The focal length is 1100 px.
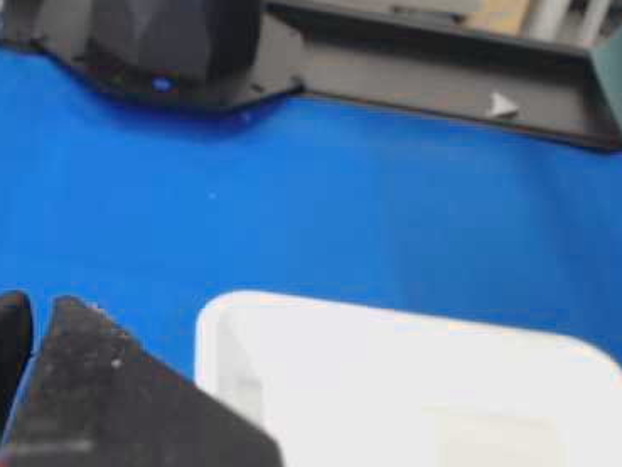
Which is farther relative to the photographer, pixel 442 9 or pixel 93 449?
pixel 442 9

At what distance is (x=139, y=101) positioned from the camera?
71.5 centimetres

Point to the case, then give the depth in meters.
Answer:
(434, 356), 0.542 meters

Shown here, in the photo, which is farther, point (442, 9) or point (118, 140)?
point (442, 9)

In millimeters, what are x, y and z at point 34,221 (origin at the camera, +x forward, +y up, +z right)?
(594, 7, -152)

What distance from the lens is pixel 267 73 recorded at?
30.65 inches

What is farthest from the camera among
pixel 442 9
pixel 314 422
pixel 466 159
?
pixel 442 9

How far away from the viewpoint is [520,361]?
0.55 metres

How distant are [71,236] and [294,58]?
0.28 meters

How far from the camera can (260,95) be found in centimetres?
74.7

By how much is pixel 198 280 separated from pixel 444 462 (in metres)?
0.16

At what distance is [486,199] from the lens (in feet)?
2.38

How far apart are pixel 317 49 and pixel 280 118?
0.14 m

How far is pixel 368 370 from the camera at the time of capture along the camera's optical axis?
538 mm

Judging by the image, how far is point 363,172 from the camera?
2.354ft

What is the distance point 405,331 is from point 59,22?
38.3cm

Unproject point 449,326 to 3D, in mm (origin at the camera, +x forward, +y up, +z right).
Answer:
(543, -45, 67)

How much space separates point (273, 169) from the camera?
696 mm
